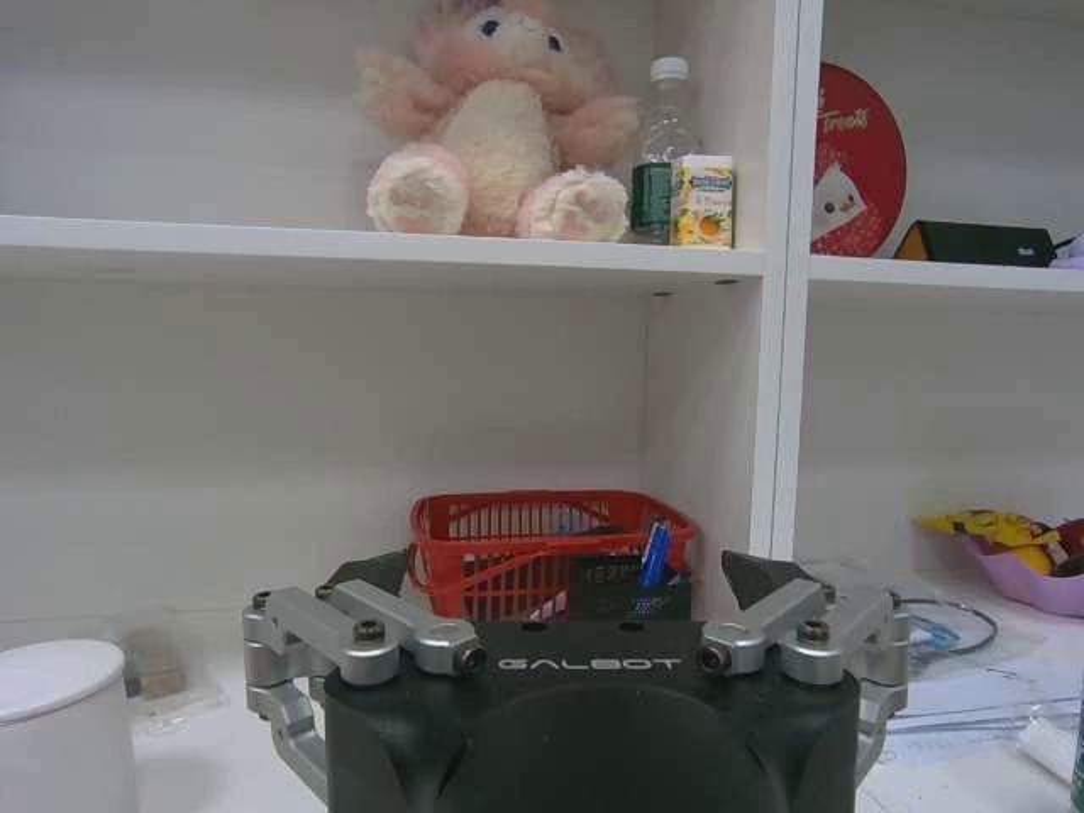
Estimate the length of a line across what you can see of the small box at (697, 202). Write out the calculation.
Physical size ~ 4.8 cm
Endpoints: (671, 202), (732, 202)
Size in the image = 732 - 671 = 61 px
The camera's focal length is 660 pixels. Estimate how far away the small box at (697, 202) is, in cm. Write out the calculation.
Depth = focal length * physical size / size in the image = 660 * 4.8 / 61 = 51.9 cm
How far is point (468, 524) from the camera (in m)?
0.70
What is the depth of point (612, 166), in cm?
59.5
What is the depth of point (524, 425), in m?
0.71
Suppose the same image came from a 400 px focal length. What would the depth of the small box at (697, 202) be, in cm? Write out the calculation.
Depth = focal length * physical size / size in the image = 400 * 4.8 / 61 = 31.5 cm
